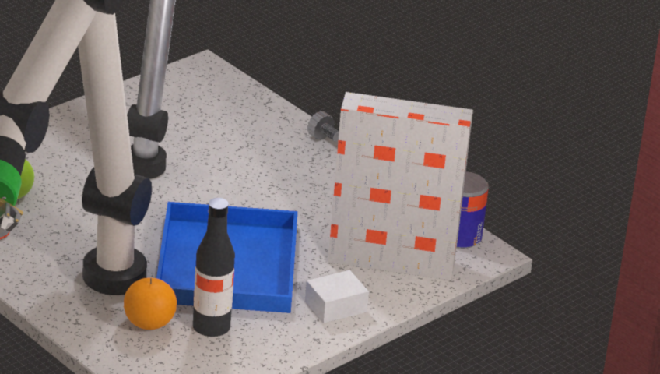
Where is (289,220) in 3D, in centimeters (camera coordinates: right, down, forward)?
(-6.7, 5.7, 419.0)

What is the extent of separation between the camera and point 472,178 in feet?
13.655

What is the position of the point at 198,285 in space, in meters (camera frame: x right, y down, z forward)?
(-0.205, 0.153, 3.888)

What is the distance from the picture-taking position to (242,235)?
13.659 feet

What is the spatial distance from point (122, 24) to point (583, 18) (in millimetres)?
1205

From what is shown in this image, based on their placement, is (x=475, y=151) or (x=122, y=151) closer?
(x=122, y=151)

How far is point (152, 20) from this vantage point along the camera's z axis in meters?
4.198

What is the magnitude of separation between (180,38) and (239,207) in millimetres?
2180

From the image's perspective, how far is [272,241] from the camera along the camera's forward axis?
4156mm

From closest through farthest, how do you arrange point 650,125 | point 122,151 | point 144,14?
point 122,151
point 650,125
point 144,14

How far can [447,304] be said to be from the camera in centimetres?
406.1

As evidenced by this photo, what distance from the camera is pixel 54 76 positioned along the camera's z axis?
3634mm

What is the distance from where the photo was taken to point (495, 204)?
5775 millimetres

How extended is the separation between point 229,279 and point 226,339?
0.343ft

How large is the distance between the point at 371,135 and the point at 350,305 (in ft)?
0.891

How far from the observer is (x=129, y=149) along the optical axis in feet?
12.700
